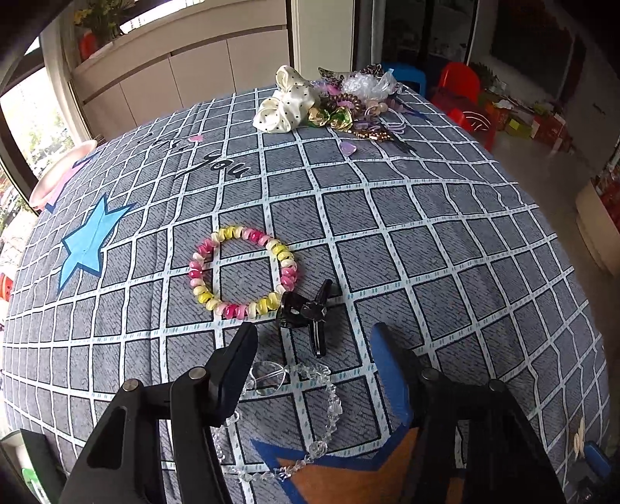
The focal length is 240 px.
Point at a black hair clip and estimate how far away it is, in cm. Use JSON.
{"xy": [298, 312], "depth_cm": 12.5}
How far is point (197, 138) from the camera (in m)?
0.244
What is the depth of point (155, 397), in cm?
6.2
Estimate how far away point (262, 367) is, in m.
0.119
